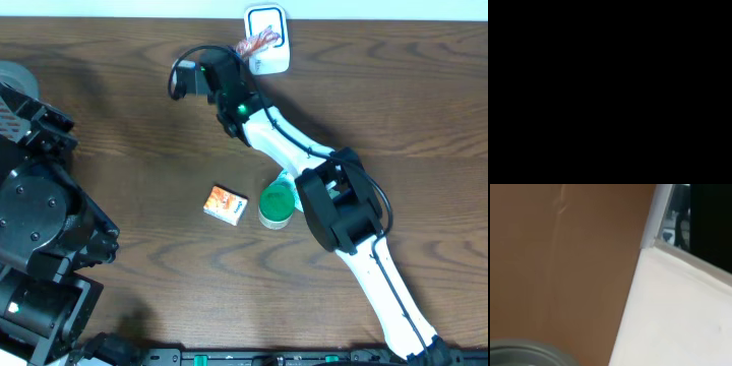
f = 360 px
Is the surface at (x=623, y=320) farther from the camera than the surface at (x=710, y=323)? Answer in JSON.
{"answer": true}
Please compare the surface at (x=507, y=235) and the surface at (x=619, y=310) and say which is nearer to the camera. Answer in JSON.
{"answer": "surface at (x=507, y=235)"}
Measured from the camera, is the surface at (x=549, y=194) farther than the surface at (x=681, y=268)? Answer in JSON.
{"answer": false}
